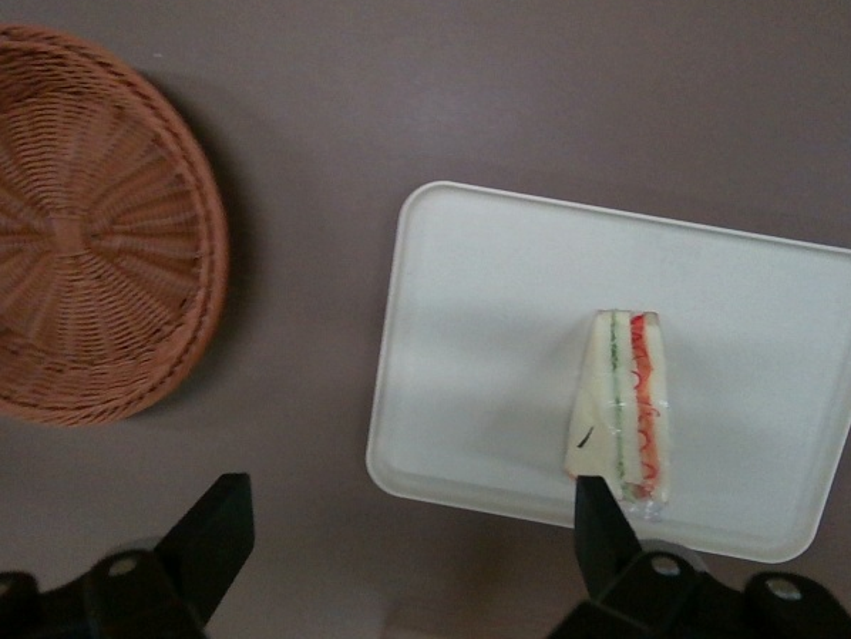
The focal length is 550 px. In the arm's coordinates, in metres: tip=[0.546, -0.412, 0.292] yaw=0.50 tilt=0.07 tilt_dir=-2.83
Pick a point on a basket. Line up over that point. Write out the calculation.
Basket: pixel (115, 232)
Spot straight below the gripper: (467, 315)
Error right in the image ≈ -0.279 m
Error up in the image ≈ 0.071 m
Image right, in the arm's axes = (cos(yaw), sin(yaw)) = (cos(0.50), sin(0.50)) = (0.878, 0.479)
Image up, in the arm's axes = (-sin(yaw), cos(yaw)) = (-0.479, 0.878)
Move = error right * image right + error up * image up = -0.279 * (0.878, 0.479) + 0.071 * (-0.479, 0.878) = (-0.279, -0.071) m
Target = tip + move = (0.546, -0.412) + (-0.279, -0.071) = (0.267, -0.483) m
Length of the move = sqrt((-0.279)^2 + (-0.071)^2) = 0.288 m
Already lined up (within 0.02 m)? 0.288 >= 0.02, so no
